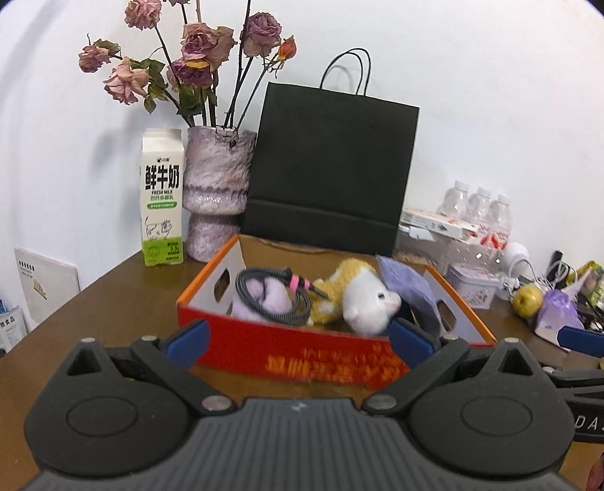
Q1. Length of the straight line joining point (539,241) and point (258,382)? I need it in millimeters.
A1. 751 mm

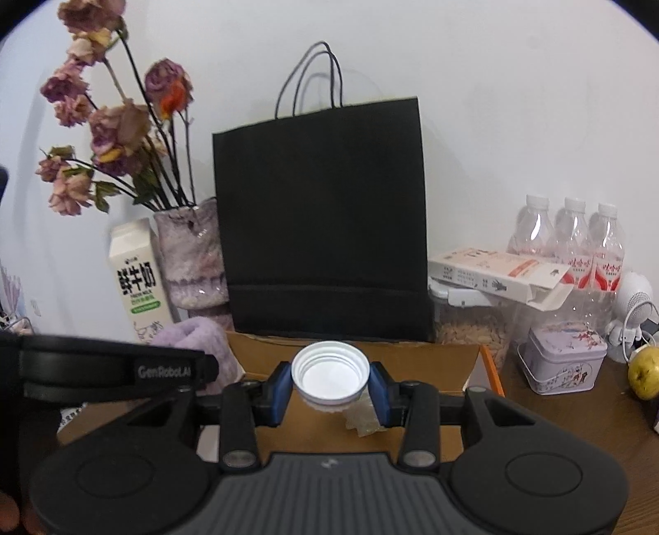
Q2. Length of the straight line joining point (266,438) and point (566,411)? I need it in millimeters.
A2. 349 mm

